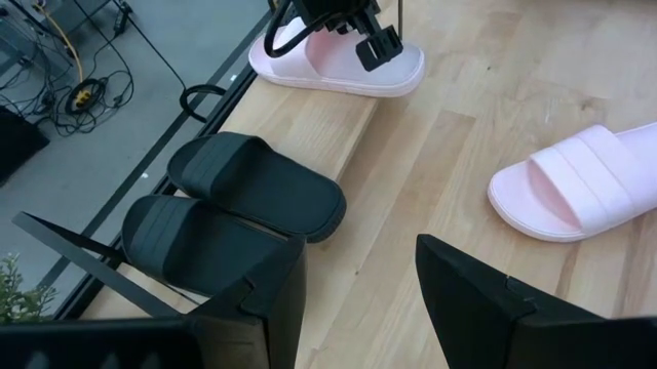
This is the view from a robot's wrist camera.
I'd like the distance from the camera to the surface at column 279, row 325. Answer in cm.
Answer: about 6.9 cm
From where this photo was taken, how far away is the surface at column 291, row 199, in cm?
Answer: about 36.0 cm
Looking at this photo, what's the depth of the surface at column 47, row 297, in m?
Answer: about 0.318 m
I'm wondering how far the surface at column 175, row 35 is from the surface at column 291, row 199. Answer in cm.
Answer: about 234.5 cm
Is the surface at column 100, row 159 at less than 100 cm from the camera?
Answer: no
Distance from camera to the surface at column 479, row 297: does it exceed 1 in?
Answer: yes
